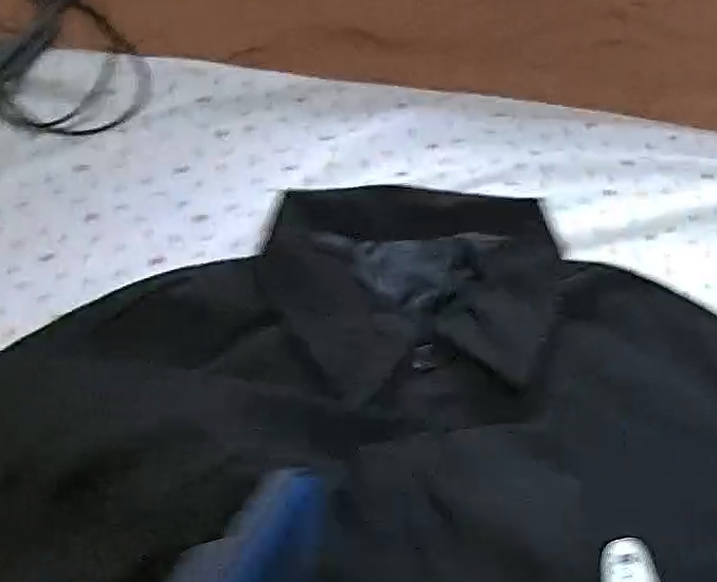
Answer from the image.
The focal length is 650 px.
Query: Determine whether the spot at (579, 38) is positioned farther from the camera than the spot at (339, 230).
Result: Yes.
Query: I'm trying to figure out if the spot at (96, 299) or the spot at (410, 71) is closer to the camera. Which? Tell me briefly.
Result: Closer: the spot at (96, 299)
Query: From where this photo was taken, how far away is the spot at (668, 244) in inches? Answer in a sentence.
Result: It's about 18.0 inches away.
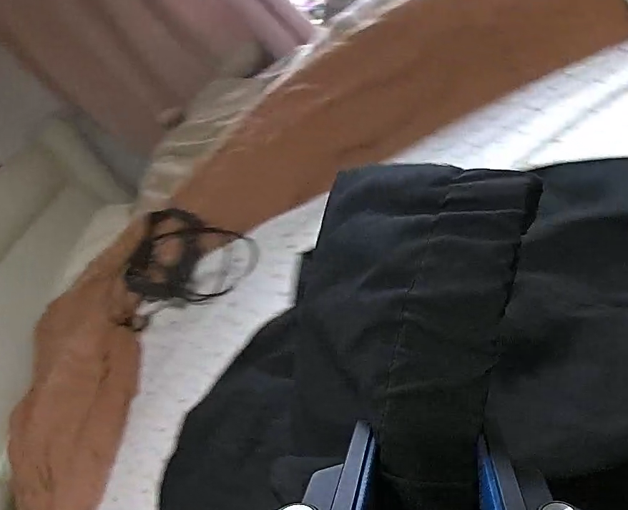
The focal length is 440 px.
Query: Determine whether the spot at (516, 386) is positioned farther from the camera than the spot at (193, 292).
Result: No.
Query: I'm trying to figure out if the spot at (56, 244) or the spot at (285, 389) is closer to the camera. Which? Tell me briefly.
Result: Closer: the spot at (285, 389)
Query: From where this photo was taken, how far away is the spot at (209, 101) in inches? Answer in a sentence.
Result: It's about 52.5 inches away.
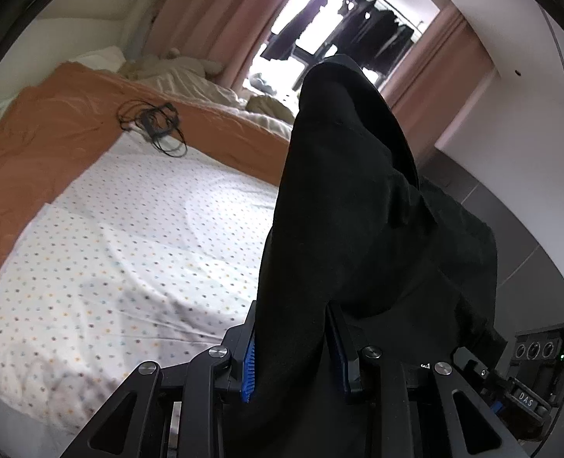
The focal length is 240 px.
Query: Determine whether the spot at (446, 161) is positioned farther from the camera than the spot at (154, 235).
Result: Yes.
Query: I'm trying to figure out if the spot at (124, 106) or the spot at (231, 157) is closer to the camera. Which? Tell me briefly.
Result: Closer: the spot at (124, 106)
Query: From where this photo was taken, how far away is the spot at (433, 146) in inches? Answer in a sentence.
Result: It's about 70.0 inches away.
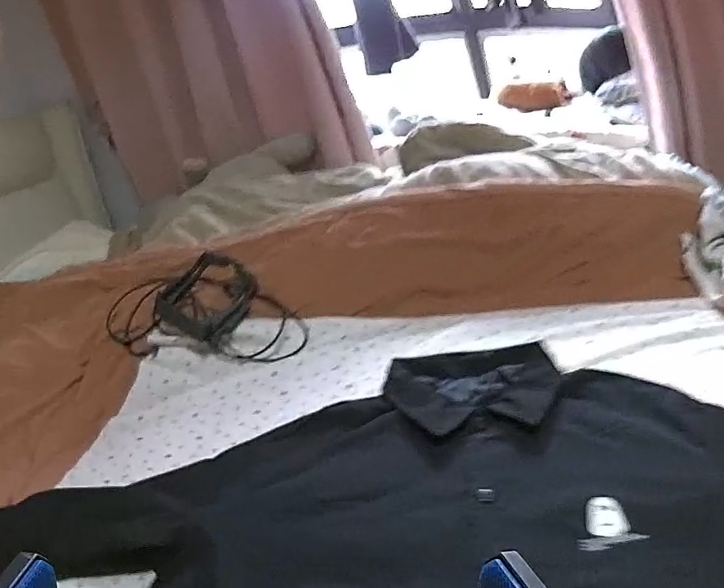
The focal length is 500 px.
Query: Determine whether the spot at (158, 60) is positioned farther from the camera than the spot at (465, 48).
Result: No.
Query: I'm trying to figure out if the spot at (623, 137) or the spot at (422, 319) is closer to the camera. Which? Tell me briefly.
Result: Closer: the spot at (422, 319)
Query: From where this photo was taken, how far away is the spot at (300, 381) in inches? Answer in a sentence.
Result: It's about 25.0 inches away.
